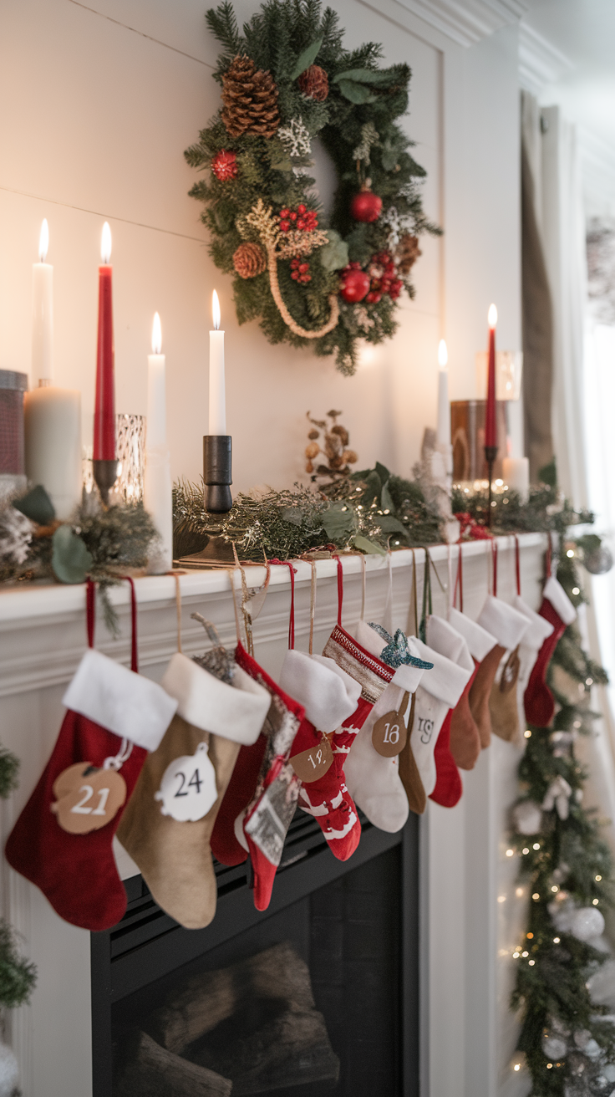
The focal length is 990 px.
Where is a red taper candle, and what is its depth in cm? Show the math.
Position in the image: (104, 361)
Edges: (104, 460), (106, 222)
Size in pixels = √((106 - 104)² + (460 - 222)²) = 238 px
True size ≈ 25.5 cm
Distance from the camera = focal length · true size / size in pixels = 990 · 25.5 / 238 = 106.1 cm
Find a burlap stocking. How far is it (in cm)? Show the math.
Position in the image: (190, 788)
Edges: (164, 908), (214, 678)
Size in pixels = √((214 - 164)² + (908 - 678)²) = 235 px
True size ≈ 26.8 cm
Distance from the camera = focal length · true size / size in pixels = 990 · 26.8 / 235 = 112.9 cm
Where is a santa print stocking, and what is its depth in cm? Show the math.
Position in the image: (343, 739)
Edges: (332, 851), (341, 562)
Size in pixels = √((341 - 332)² + (851 - 562)²) = 289 px
True size ≈ 38.7 cm
Distance from the camera = focal length · true size / size in pixels = 990 · 38.7 / 289 = 132.6 cm
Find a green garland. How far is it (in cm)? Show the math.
Position in the image: (312, 517)
Edges: (175, 526), (436, 512)
Size in pixels = √((436 - 175)² + (526 - 512)²) = 261 px
True size ≈ 36.2 cm
Distance from the camera = focal length · true size / size in pixels = 990 · 36.2 / 261 = 137.3 cm
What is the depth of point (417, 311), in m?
1.960
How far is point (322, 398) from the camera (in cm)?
174.4
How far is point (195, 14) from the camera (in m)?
1.462
